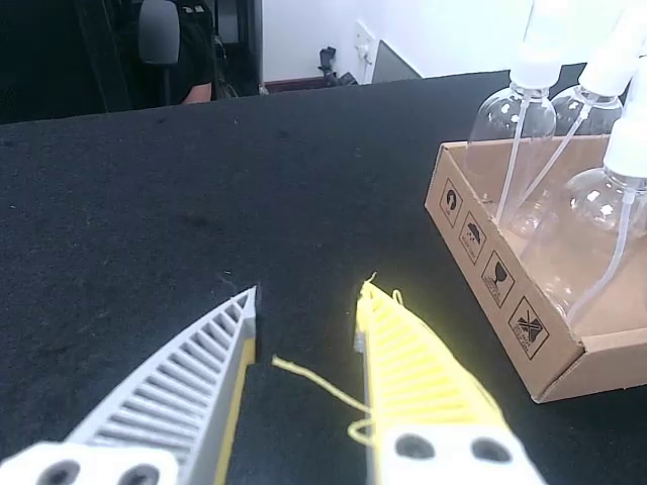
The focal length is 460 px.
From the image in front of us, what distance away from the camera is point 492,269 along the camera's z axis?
0.748 ft

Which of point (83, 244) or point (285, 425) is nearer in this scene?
point (285, 425)

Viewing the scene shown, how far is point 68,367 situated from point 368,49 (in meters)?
1.217

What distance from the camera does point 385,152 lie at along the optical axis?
0.384m

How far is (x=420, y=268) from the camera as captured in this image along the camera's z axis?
0.288 m

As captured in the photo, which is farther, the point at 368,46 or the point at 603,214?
the point at 368,46

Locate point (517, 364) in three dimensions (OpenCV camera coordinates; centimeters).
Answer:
(9.9, 6.2, 22.1)

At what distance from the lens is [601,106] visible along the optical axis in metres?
0.223

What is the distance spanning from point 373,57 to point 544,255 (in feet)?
3.764

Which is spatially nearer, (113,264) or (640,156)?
(640,156)

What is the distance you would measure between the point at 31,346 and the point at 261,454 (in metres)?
0.134

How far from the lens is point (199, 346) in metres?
0.120

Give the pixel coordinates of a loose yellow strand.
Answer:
[330, 387]

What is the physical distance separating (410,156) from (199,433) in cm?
32.4

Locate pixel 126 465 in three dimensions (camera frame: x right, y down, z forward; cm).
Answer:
(-3.1, 3.8, 7.7)

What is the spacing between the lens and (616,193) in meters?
0.175

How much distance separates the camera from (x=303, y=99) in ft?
1.458

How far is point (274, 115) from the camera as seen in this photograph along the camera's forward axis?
1.381ft
